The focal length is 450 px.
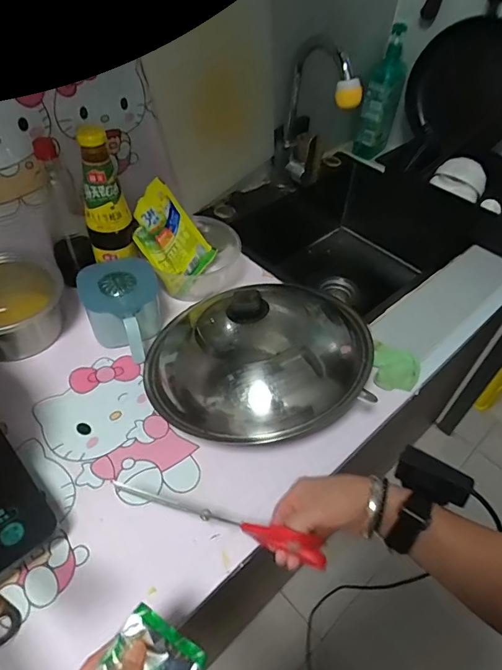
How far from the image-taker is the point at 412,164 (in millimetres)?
981

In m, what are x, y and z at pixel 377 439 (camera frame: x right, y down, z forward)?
(0.475, 0.391, 1.699)

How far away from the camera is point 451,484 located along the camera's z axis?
1.431 feet

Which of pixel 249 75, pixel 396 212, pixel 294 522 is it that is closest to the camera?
pixel 294 522

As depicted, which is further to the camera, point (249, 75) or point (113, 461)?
point (249, 75)

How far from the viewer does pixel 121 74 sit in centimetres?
67.7

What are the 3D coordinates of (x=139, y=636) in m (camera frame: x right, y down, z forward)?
(-0.087, 0.234, 0.352)

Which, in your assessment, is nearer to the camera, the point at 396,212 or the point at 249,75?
the point at 249,75

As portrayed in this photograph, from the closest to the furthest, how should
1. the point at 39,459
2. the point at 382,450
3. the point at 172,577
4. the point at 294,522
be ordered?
the point at 294,522
the point at 172,577
the point at 39,459
the point at 382,450

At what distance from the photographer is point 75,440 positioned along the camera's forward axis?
58.9 centimetres

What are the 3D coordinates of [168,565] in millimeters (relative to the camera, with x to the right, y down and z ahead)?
(-91, 254, 501)

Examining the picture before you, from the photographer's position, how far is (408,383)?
0.67 m

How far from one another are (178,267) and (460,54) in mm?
683

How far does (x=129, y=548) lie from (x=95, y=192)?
460 millimetres

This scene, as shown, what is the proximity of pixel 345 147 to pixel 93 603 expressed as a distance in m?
1.07

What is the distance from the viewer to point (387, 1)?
97.3 centimetres

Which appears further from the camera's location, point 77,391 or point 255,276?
point 255,276

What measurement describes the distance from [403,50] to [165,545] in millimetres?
1089

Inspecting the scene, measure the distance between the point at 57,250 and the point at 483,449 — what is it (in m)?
1.42

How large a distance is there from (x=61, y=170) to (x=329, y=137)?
0.74 meters

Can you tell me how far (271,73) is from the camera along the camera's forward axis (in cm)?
83.4

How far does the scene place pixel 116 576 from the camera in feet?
1.61

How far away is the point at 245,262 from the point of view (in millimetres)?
860
